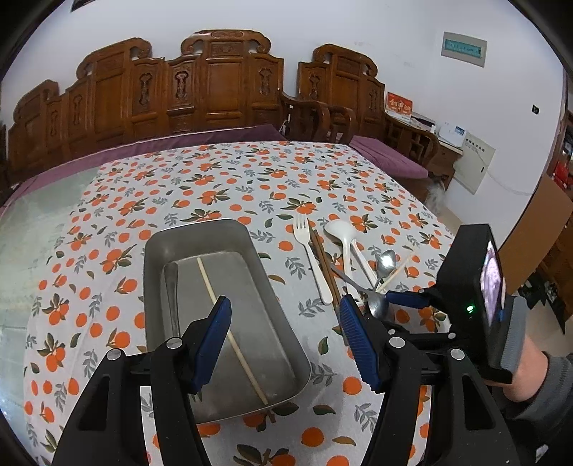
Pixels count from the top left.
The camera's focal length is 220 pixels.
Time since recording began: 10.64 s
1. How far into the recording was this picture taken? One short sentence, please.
It was taken 10.64 s into the recording.
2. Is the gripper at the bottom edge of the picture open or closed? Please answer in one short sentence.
It is open, with its two black fingers spread apart.
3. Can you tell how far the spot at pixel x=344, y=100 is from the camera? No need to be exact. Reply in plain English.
From the lens, the spot at pixel x=344, y=100 is about 1245 millimeters away.
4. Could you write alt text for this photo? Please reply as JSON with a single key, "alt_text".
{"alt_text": "A grey bin and assorted utensils on a floral tablecloth, with black gripper fingers in the foreground and carved wooden furniture behind."}
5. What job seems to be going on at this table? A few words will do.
Sorting utensils into a bin
